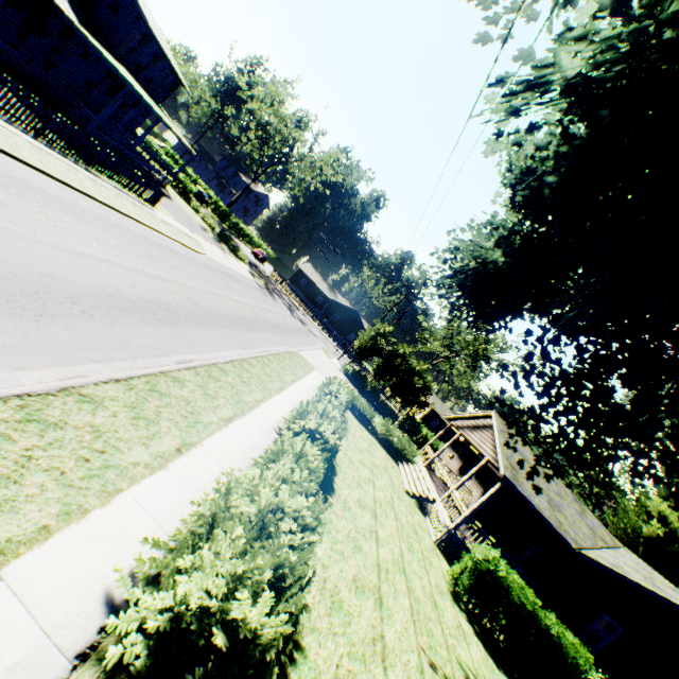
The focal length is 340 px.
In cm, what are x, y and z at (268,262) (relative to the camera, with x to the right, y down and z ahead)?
(-1640, -1788, 7894)

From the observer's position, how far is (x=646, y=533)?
85.3 feet

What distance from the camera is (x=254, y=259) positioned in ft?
172

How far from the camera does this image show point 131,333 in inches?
332

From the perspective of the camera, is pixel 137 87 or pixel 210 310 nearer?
pixel 210 310

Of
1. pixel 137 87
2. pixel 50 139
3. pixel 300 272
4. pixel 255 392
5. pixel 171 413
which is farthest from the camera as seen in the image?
pixel 300 272

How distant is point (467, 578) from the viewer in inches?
484

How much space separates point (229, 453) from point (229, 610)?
4.46m

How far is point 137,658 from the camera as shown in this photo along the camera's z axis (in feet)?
12.0

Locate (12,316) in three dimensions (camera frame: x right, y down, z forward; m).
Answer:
(-5.61, -0.39, 5.82)

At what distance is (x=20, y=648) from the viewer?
296 cm

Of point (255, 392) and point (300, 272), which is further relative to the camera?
point (300, 272)

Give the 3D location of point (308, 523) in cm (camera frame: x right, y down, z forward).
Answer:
(-56, 327, 604)

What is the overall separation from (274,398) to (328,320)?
52.0 metres

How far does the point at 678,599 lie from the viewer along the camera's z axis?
580 inches

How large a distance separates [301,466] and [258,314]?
16228 millimetres

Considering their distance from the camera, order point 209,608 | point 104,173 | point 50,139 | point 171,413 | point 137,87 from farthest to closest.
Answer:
point 137,87 > point 104,173 > point 50,139 > point 171,413 > point 209,608

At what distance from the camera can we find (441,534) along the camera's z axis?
1557 centimetres

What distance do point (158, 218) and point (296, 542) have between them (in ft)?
68.2

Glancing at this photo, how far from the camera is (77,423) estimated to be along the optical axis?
5121 millimetres

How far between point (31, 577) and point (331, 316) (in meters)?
66.5

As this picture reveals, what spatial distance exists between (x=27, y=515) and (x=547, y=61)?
24.4 ft

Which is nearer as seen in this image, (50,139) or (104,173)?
(50,139)
